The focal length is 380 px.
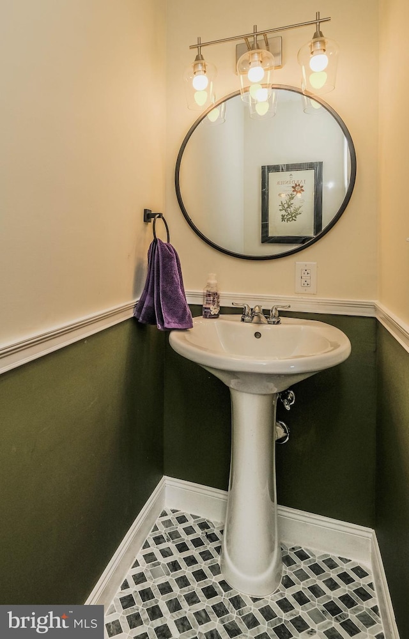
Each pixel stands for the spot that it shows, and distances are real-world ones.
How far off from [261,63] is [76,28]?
26.3 inches

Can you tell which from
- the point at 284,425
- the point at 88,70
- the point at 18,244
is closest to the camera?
the point at 18,244

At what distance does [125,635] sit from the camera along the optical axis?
1.10m

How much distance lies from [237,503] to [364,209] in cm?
113

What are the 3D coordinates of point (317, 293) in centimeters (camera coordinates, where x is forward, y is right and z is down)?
(143, 43, -10)

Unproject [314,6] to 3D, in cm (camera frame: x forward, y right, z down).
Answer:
(136, 40, -113)

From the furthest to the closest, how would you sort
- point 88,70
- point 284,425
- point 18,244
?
1. point 284,425
2. point 88,70
3. point 18,244

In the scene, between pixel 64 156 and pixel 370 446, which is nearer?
pixel 64 156

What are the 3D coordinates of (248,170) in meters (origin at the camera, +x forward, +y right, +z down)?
(1.46, 0.17, -0.58)

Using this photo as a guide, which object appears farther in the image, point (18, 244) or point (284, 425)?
point (284, 425)

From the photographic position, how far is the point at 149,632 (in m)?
1.11

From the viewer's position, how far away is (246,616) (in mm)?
1173

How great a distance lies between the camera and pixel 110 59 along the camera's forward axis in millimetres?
1132

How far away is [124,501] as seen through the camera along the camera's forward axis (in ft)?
4.38

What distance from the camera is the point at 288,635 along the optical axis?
3.66ft

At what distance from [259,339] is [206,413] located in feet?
1.52

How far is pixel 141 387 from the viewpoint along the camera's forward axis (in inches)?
57.1

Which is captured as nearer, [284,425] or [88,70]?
[88,70]

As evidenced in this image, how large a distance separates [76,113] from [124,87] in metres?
0.34

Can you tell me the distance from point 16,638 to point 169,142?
1.66 meters

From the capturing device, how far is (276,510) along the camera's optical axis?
1318mm

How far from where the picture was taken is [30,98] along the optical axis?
81cm

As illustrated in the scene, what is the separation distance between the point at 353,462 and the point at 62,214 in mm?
1309
